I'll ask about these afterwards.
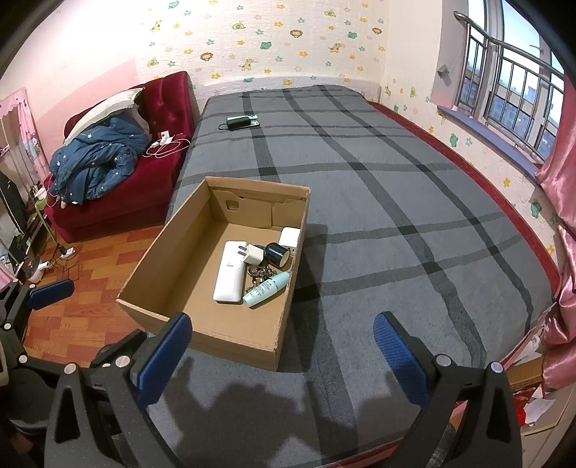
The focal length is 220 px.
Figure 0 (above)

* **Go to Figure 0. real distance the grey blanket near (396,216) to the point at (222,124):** 0.92 meters.
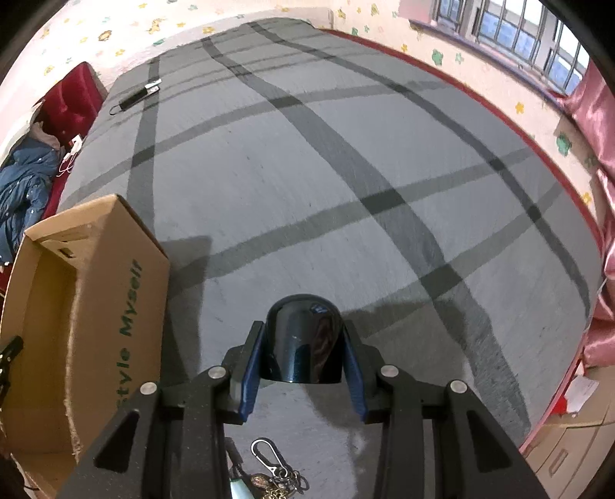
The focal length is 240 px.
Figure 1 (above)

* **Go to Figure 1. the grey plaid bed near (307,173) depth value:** 0.29 meters.
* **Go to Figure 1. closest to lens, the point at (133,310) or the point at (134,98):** The point at (133,310).
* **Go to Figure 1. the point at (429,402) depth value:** 0.06 meters.
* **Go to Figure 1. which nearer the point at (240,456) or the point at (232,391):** The point at (232,391).
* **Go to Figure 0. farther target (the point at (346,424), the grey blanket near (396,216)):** The grey blanket near (396,216).
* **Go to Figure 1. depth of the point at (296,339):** 0.09 meters.
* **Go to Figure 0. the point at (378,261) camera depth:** 0.42 meters.
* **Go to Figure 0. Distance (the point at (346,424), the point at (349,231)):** 0.38 meters.
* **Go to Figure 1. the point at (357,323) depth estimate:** 0.21 meters.
